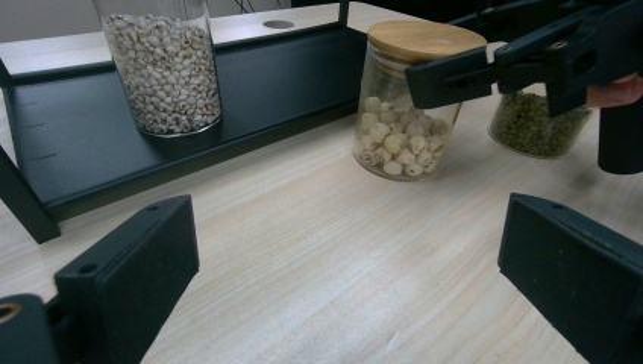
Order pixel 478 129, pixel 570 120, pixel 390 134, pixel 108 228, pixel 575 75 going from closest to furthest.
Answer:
pixel 575 75 < pixel 108 228 < pixel 390 134 < pixel 570 120 < pixel 478 129

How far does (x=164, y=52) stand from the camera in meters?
0.193

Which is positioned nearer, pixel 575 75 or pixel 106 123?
pixel 575 75

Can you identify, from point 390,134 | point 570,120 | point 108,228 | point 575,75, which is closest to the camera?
point 575,75

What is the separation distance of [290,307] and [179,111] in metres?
0.149

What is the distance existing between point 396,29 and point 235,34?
0.331 meters

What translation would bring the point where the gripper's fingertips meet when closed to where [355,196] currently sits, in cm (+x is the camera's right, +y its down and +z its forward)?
(1.1, 0.2, 8.9)

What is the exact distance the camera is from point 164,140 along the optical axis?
0.225 metres

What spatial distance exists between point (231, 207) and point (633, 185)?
28.0 centimetres

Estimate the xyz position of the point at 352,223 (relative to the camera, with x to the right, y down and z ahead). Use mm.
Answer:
(18, 23, 182)

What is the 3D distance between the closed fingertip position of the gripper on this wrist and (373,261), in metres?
0.063

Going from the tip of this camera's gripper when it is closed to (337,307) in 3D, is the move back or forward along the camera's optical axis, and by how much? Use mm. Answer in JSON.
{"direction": "forward", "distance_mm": 30}

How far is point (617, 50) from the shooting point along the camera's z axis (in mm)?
144

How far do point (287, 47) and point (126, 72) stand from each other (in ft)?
0.745

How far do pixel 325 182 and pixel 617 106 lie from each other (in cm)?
17.0

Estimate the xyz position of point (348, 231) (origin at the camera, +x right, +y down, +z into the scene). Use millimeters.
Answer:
(15, 27, 178)

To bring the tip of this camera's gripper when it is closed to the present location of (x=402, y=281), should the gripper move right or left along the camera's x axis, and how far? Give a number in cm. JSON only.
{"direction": "right", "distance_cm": 2.9}

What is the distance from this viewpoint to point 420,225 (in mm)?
186

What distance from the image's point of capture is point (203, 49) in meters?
0.209

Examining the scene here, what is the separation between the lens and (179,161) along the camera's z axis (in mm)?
196

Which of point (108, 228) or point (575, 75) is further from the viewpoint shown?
point (108, 228)

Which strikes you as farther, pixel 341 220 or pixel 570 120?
pixel 570 120

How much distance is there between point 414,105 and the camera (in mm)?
182

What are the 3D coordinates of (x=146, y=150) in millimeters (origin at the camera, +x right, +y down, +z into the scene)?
(-114, -20, 215)

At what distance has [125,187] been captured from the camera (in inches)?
7.25

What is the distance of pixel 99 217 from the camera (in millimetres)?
173

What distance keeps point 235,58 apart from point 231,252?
263 mm
